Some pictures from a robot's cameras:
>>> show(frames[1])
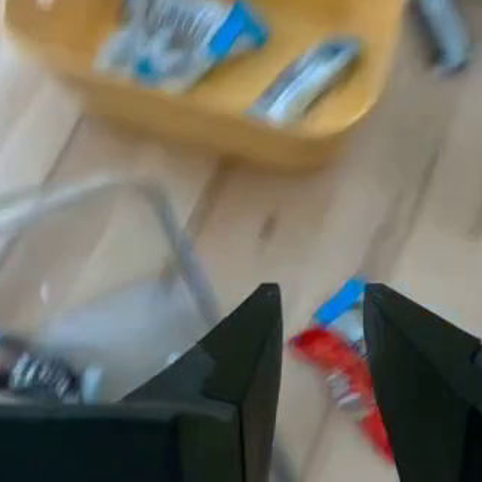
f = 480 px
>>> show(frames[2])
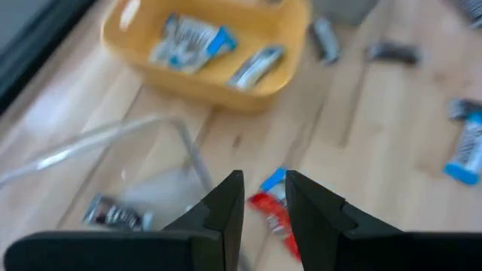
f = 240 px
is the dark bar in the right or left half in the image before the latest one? left
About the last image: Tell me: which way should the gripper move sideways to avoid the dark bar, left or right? right
